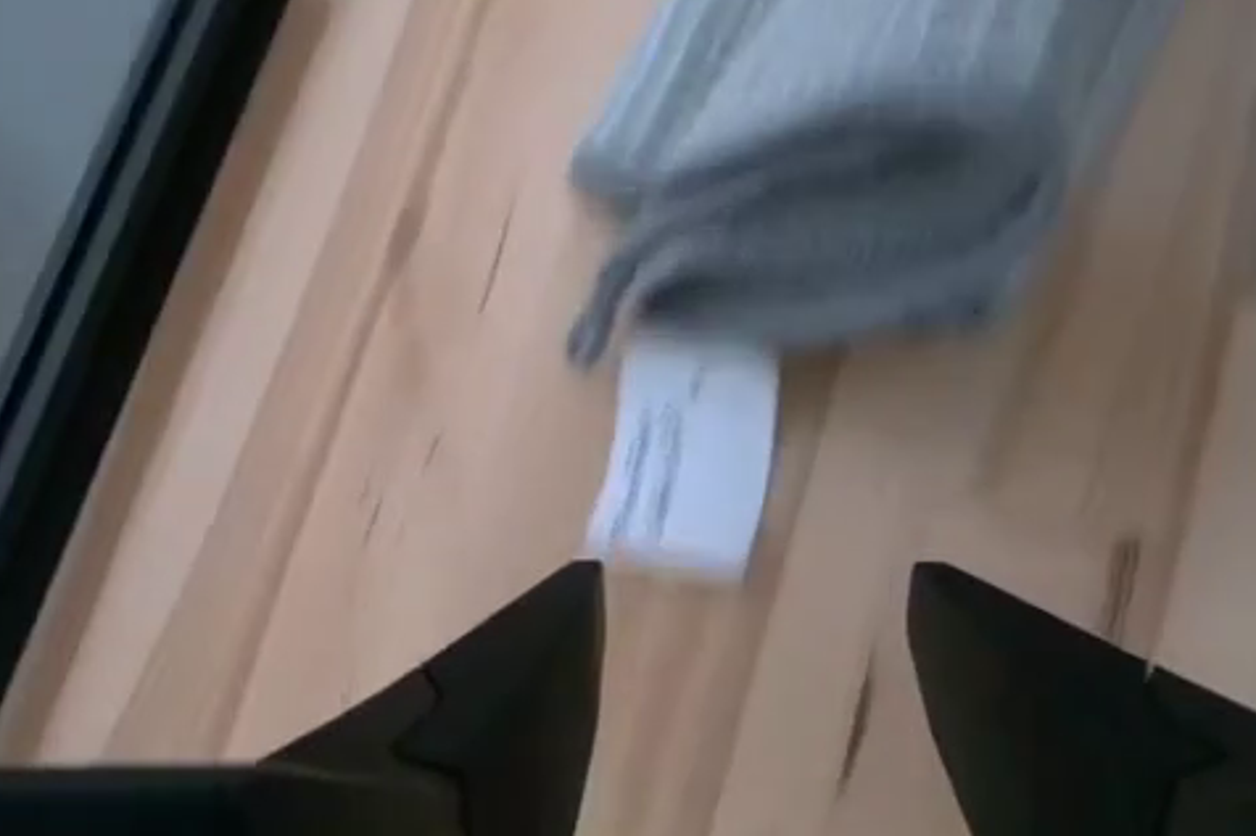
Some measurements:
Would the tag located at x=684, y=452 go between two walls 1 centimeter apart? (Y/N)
N
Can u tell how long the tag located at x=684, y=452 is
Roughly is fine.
5 centimeters
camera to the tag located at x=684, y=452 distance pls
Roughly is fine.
18 centimeters
